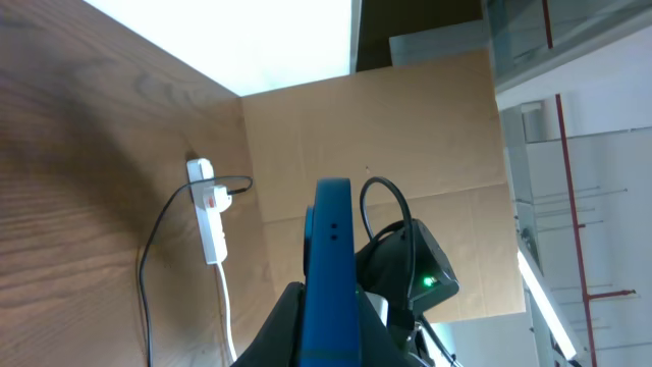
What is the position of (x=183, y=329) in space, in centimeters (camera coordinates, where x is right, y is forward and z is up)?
(-23.4, 53.0, -23.5)

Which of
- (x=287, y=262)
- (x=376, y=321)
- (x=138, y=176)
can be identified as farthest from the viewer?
(x=287, y=262)

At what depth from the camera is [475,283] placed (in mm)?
1025

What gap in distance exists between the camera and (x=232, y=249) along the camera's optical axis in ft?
2.597

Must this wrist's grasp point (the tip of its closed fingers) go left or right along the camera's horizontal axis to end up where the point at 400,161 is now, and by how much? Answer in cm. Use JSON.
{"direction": "right", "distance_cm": 21.9}

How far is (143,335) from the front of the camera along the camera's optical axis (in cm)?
43.3

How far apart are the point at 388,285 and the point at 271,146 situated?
0.847m

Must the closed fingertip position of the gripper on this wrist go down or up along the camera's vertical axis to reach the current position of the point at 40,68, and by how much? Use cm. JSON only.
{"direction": "up", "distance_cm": 15.5}

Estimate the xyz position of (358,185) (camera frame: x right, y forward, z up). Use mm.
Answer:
(90, 1026, -3)

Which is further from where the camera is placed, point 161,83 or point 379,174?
point 379,174

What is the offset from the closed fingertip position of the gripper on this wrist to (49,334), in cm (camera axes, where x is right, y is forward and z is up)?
(-26.1, 21.2, -10.8)

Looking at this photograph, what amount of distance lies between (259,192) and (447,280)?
33.90 inches

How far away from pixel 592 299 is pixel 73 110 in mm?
3791

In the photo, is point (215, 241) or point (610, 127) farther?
point (610, 127)

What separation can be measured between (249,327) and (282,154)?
0.506m

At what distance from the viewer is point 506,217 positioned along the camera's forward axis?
99.5cm

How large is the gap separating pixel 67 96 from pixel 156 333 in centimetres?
32.7

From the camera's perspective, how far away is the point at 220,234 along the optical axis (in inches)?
26.52

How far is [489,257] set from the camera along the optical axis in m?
1.012

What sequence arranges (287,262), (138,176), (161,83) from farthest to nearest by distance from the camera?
(287,262), (161,83), (138,176)

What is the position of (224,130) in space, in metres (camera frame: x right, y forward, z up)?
(-0.274, 0.868, 0.139)

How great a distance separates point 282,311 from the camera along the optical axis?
7.4 cm

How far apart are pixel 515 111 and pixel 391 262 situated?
3558 mm

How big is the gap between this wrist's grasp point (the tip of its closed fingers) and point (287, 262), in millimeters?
1019

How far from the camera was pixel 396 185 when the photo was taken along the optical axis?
3.323 feet

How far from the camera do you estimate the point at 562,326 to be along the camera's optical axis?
2.719m
